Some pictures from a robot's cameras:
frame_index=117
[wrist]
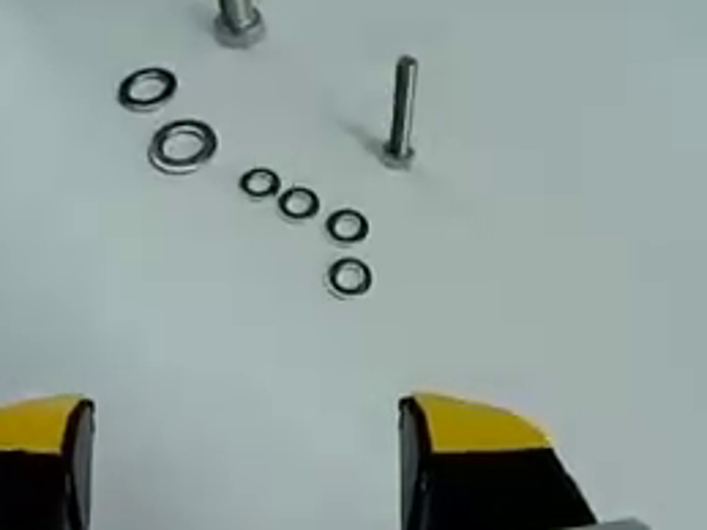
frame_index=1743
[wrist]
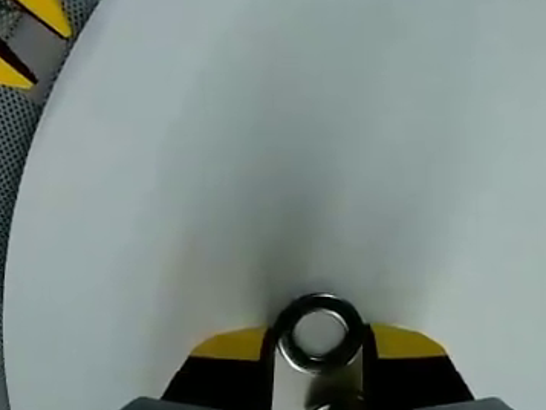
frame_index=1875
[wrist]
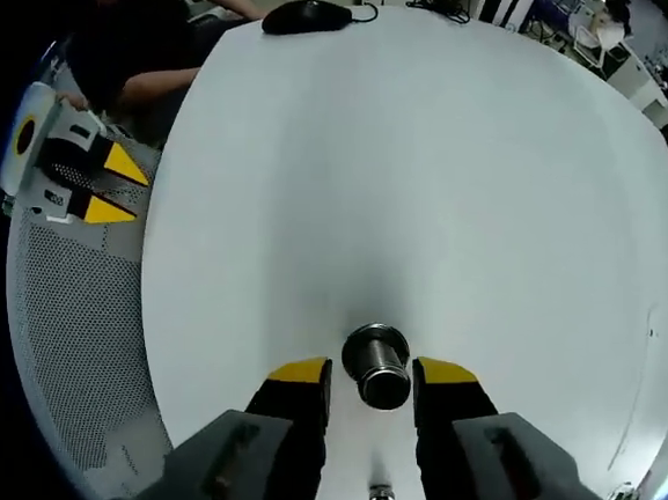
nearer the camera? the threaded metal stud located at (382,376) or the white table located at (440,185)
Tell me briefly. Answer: It's the threaded metal stud.
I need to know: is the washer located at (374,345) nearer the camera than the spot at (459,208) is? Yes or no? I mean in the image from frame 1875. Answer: yes
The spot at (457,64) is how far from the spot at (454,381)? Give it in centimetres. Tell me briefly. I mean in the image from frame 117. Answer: About 18.7 cm.
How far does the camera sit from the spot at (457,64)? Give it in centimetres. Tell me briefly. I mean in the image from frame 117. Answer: Maybe 32.0 cm.
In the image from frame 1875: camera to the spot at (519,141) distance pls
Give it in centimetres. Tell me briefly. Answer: That's 15.3 cm.
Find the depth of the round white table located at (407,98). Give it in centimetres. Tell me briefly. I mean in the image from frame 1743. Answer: 12.7 cm, roughly.
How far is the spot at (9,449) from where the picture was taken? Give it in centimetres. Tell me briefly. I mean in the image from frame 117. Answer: Looks like 8.3 cm.
